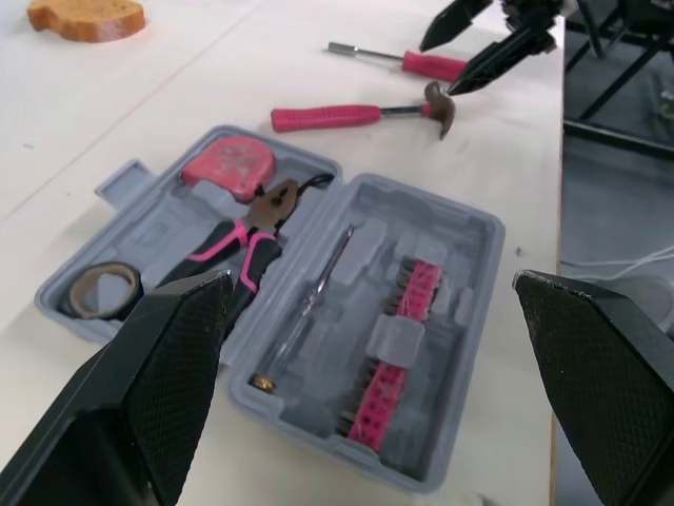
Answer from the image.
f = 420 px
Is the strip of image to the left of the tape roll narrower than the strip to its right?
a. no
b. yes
b.
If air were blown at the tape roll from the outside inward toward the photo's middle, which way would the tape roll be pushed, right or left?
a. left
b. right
b.
